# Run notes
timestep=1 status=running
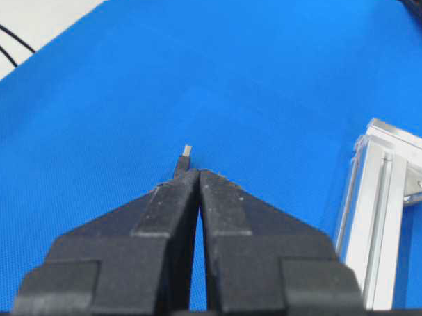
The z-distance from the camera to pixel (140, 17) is 40.2 centimetres.
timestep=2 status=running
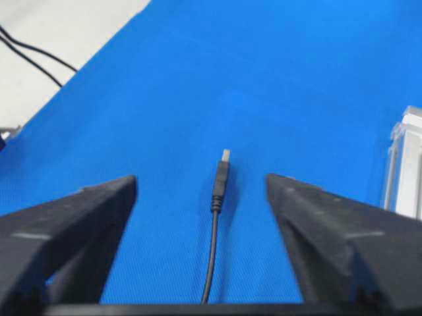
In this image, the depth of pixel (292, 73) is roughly 36.9 centimetres.
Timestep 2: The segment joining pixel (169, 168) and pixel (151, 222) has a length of 4.3 centimetres.
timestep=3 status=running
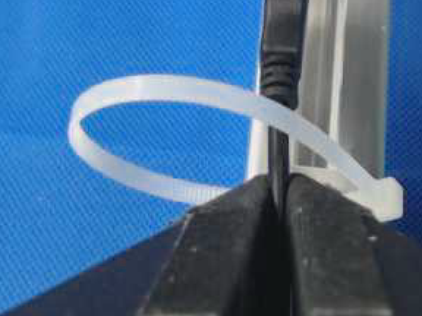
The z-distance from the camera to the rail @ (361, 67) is 21.6 centimetres.
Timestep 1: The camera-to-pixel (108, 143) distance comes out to 29.9 centimetres.
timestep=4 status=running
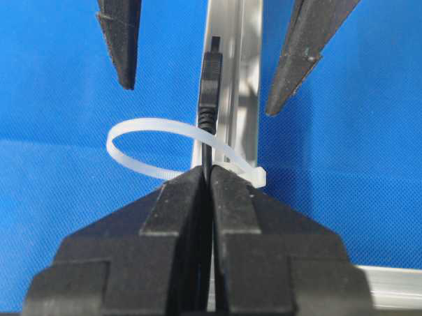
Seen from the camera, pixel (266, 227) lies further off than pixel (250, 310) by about 2.4 centimetres.
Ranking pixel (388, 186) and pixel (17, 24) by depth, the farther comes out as pixel (17, 24).
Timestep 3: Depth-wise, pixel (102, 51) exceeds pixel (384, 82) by 4.2 centimetres.
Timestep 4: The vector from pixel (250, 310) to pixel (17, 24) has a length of 27.1 centimetres.
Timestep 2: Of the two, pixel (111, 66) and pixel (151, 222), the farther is pixel (111, 66).
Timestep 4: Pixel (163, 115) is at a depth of 25.0 centimetres.
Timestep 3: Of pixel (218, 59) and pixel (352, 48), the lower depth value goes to pixel (352, 48).
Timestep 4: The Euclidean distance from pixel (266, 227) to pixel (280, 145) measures 15.4 centimetres.
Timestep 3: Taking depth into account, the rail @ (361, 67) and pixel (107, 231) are 7.2 centimetres apart.
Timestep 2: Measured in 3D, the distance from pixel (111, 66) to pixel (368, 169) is 21.7 centimetres.
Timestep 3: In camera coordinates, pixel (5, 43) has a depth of 25.9 centimetres.
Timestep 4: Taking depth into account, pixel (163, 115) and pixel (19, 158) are 7.9 centimetres apart.
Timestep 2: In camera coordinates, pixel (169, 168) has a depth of 29.4 centimetres.
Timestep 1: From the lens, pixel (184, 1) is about 43.4 centimetres away.
